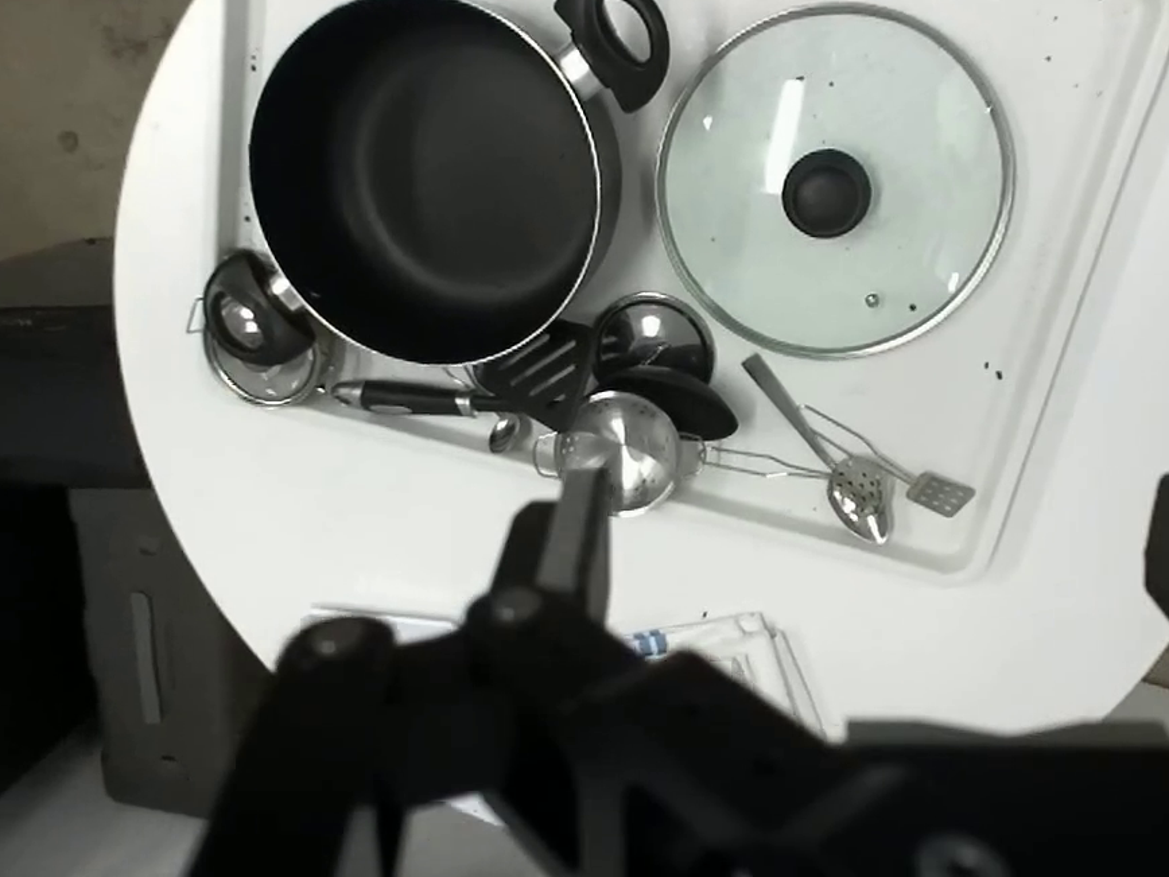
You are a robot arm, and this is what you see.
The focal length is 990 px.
Query: Is the breadth of the lid smaller than 50 centimeters?
Result: yes
Query: I want to know how far the pot is from the camera.
Result: about 75.7 centimeters
Query: Depth of the lid from the viewer?
Result: about 64.0 centimeters
